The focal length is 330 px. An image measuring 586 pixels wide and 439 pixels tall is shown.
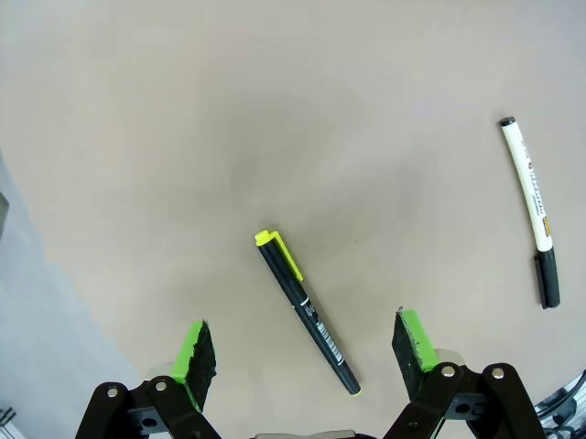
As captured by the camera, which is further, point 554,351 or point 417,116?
point 554,351

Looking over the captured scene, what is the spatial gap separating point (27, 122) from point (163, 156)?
13.0cm

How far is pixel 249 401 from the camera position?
0.749 feet

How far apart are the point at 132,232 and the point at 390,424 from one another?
244 millimetres

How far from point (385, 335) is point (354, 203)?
0.091 meters

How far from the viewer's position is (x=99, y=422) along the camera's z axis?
71 millimetres

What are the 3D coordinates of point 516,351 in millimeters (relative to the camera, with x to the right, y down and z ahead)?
(174, 100, 200)

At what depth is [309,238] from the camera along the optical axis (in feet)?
0.622

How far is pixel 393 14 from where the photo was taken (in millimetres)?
151

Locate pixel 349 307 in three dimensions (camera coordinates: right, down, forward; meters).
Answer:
(0.036, 0.053, 0.199)

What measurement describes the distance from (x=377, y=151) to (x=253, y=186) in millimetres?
72

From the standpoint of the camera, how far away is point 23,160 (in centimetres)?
19.4

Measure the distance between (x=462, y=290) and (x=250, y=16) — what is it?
8.21 inches

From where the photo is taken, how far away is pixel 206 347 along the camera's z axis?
0.425ft

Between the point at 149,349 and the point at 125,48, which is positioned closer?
the point at 125,48

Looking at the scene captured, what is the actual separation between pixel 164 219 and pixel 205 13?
12.7 centimetres

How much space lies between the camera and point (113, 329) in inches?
8.80

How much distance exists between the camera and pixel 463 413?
0.285 feet

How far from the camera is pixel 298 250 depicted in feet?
0.630

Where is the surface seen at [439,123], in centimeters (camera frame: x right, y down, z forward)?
(8.2, -5.5, 16.5)

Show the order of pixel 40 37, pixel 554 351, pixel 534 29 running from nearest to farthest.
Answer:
pixel 534 29 → pixel 40 37 → pixel 554 351

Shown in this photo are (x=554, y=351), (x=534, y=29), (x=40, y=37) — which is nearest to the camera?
(x=534, y=29)

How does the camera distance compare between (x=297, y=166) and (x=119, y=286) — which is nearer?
(x=297, y=166)
